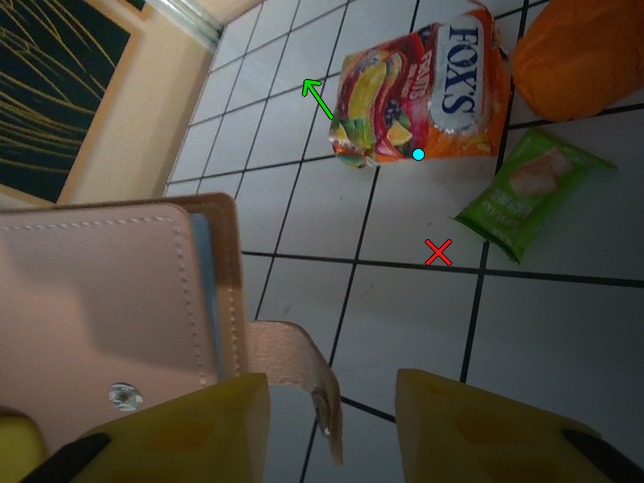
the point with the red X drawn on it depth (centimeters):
26.7
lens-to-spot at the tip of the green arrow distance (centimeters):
44.8
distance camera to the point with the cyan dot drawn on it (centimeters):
27.0
